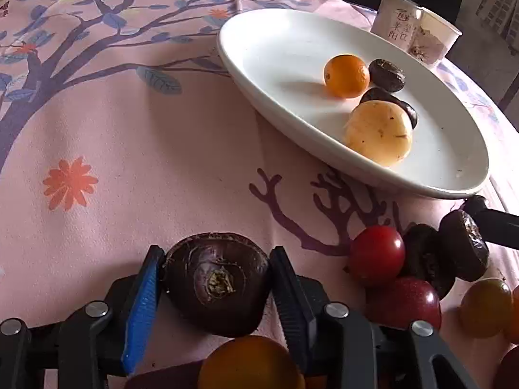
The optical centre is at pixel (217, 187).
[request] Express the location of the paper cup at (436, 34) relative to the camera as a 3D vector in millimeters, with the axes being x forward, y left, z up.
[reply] (289, -311, 208)
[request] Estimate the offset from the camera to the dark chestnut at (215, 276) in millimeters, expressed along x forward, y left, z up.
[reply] (102, 0, -34)
